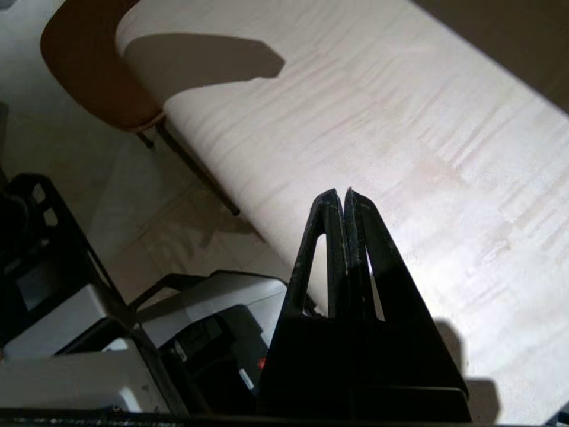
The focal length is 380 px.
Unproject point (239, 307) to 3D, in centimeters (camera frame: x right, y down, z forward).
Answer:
(-9.2, 19.4, 80.0)

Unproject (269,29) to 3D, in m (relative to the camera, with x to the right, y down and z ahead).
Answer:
(-0.012, -0.158, 0.329)

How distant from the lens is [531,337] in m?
0.21

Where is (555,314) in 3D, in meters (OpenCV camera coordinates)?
(0.159, 0.059, 0.213)

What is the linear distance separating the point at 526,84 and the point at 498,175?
72 millimetres

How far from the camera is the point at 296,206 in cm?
27.6

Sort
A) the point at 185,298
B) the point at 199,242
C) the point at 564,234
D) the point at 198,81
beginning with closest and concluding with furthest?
the point at 564,234
the point at 198,81
the point at 185,298
the point at 199,242

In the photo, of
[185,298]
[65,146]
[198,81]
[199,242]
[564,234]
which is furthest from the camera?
[65,146]

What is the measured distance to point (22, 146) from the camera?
1472 millimetres

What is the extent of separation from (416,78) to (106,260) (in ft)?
3.89

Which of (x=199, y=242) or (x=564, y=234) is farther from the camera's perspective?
(x=199, y=242)

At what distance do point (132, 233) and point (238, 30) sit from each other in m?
1.02

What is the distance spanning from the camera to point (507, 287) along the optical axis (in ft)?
0.73

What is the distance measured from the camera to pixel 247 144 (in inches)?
11.89

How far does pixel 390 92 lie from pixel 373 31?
0.195 feet

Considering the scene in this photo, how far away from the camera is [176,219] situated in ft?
3.92

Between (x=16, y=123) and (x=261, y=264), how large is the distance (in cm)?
115.6

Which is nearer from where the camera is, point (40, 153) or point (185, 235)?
point (185, 235)

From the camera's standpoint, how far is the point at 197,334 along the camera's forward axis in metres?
0.83

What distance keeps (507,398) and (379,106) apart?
20.6 centimetres

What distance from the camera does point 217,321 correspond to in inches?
32.23

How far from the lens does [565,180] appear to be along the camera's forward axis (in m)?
0.23

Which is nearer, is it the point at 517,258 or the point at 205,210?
the point at 517,258
